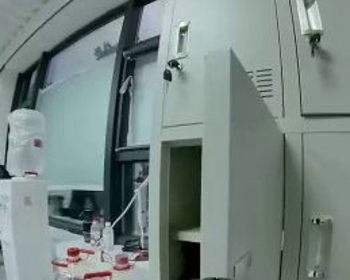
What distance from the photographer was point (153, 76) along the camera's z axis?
1.606 meters

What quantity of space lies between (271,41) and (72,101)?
7.217 feet

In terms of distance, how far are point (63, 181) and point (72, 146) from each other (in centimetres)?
37.1

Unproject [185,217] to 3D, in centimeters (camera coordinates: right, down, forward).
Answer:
(2.4, 19.9, 50.6)

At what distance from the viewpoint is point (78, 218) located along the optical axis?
1.852 m

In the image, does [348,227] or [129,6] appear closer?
[348,227]

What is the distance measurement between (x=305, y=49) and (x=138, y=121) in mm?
1363

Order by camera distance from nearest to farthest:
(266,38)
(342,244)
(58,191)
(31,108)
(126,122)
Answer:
1. (342,244)
2. (266,38)
3. (126,122)
4. (58,191)
5. (31,108)

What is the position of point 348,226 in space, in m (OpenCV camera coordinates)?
(0.279, 0.133, 0.237)

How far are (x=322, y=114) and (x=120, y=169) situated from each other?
4.859 ft

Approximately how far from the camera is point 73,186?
191.0 centimetres

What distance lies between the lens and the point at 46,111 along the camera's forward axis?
249.0 centimetres

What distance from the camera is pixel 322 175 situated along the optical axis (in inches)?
10.99

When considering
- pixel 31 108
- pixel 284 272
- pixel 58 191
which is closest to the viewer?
pixel 284 272

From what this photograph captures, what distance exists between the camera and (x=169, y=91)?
48.0 centimetres

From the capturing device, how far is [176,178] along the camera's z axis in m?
0.486

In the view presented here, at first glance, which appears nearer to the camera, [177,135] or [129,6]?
[177,135]

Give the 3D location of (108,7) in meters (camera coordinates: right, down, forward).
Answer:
(-0.735, -1.414, 2.079)

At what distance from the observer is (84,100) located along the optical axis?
6.655ft

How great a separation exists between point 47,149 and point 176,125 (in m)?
2.386

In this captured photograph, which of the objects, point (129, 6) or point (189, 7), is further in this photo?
point (129, 6)

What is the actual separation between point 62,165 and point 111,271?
1.571 meters

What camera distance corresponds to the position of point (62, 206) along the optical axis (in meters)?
2.033
